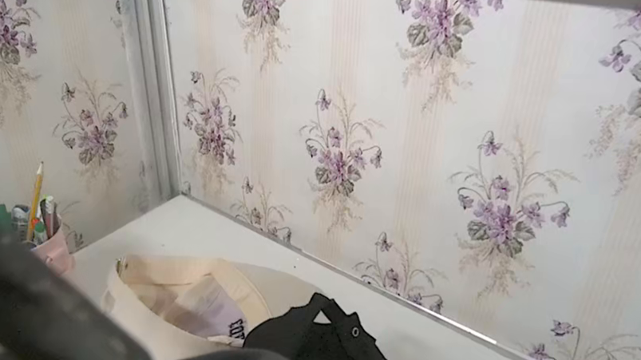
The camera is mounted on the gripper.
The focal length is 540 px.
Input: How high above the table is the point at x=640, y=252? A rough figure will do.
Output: 14 cm
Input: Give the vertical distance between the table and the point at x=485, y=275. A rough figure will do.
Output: 6 cm
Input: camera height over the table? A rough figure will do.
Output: 42 cm
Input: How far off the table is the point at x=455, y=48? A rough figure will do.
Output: 28 cm
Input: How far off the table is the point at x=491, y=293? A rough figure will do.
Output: 4 cm
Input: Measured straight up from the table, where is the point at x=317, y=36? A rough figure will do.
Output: 27 cm
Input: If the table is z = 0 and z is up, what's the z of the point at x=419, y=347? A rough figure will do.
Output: 0 cm
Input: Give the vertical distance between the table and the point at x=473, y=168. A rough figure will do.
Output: 17 cm
